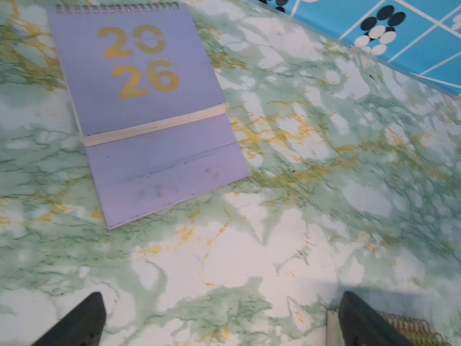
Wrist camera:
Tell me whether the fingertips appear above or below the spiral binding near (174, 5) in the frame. below
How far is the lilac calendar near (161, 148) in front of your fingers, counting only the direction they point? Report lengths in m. 0.173
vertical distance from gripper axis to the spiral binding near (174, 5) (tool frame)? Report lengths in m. up 0.123
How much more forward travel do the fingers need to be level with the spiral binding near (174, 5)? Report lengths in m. 0.290
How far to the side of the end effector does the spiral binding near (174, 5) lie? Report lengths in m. left 0.054
